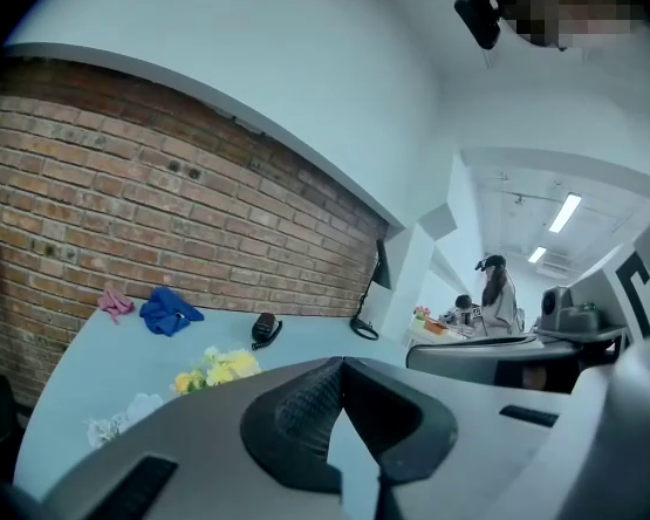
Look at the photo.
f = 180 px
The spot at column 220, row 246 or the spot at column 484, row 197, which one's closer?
Should be the spot at column 220, row 246.

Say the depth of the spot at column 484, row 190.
It's 2.270 m away.

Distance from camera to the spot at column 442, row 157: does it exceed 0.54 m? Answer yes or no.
yes

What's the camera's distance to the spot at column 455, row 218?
1.029 m, roughly.

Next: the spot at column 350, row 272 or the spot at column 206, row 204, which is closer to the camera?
The spot at column 206, row 204.

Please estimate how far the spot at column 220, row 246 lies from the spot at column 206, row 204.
I'd say 0.151 m.

